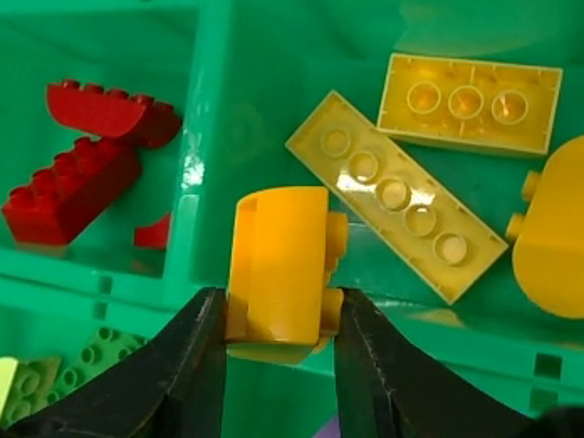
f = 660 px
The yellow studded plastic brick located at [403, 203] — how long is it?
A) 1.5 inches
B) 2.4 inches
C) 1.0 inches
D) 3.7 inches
D
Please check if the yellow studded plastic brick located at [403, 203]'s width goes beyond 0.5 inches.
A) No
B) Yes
B
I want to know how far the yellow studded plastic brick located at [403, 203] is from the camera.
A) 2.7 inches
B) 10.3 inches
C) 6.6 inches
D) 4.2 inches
B
